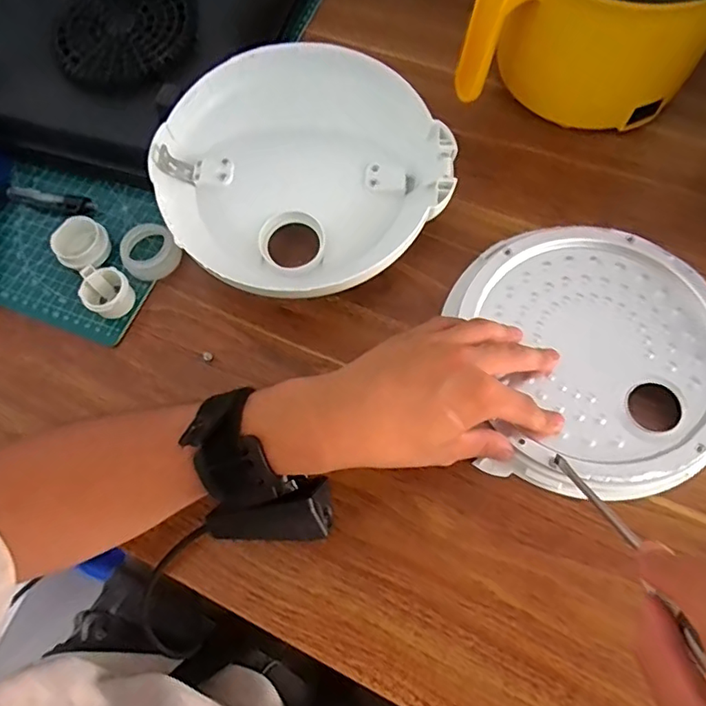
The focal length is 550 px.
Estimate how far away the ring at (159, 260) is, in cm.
43.4
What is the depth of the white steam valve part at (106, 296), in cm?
41.4
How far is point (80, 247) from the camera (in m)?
0.420
